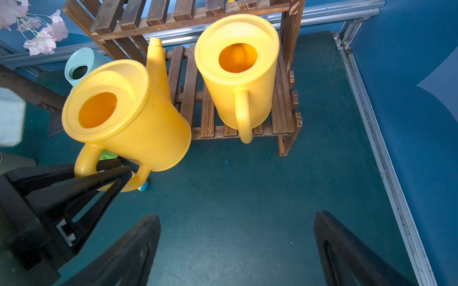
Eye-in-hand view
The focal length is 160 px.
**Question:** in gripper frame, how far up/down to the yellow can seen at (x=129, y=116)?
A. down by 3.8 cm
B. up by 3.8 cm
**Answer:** B

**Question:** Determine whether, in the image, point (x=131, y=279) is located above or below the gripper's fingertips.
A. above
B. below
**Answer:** B

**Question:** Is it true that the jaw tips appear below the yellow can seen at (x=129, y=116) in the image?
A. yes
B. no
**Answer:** A

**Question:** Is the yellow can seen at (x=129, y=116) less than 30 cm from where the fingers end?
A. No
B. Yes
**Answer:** B

